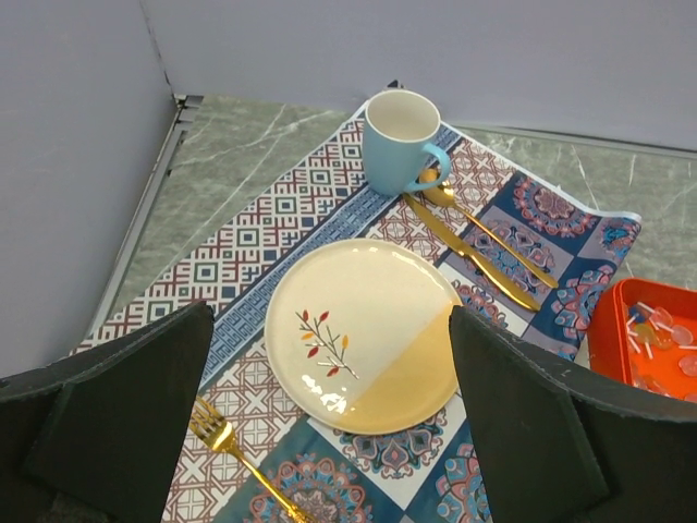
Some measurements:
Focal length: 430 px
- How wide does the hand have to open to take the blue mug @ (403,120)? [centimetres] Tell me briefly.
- Around 8.2 cm across.
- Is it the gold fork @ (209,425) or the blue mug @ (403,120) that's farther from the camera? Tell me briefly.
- The blue mug, by depth.
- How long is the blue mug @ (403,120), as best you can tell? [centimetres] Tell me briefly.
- close to 11.7 cm
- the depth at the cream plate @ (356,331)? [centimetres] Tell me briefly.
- Roughly 43.6 cm.
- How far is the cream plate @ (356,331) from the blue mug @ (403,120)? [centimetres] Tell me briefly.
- 24.7 cm
